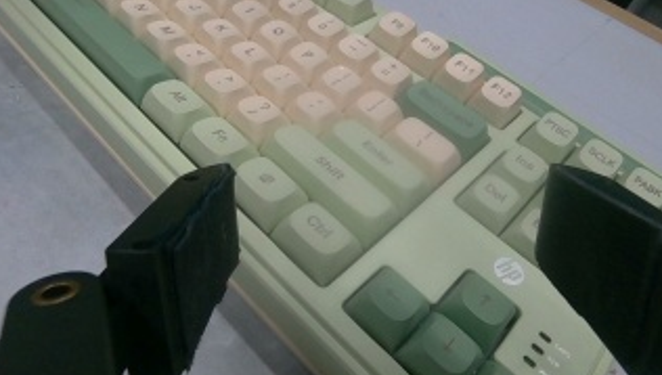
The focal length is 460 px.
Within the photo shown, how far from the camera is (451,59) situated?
0.193m

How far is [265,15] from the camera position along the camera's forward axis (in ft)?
0.653

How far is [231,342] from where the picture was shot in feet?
0.453

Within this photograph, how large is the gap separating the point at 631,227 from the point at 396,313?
0.065m

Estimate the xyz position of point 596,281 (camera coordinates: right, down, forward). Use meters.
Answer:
(0.048, 0.017, 0.081)

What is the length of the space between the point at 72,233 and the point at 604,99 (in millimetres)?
290

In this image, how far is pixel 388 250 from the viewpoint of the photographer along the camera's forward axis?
0.463ft

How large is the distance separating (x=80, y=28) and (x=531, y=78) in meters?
0.238

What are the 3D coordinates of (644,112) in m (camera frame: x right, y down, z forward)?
(0.196, -0.047, 0.273)

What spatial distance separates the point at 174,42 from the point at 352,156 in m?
0.086

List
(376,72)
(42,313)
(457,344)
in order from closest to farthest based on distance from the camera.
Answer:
(42,313), (457,344), (376,72)

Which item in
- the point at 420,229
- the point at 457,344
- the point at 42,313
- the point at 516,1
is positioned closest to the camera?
the point at 42,313

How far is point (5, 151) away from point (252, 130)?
0.090 meters

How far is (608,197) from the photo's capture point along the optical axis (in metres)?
0.078

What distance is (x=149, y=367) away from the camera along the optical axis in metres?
0.071

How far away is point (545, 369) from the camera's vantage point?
12.5cm

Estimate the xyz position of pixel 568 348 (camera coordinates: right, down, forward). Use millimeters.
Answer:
(69, 47, 130)

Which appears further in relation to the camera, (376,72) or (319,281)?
(376,72)

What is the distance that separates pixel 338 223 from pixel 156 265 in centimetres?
7.6

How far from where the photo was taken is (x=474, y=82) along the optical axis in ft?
0.615

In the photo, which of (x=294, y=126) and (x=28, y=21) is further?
(x=28, y=21)

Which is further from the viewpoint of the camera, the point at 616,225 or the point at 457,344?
the point at 457,344

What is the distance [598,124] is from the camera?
0.833 feet
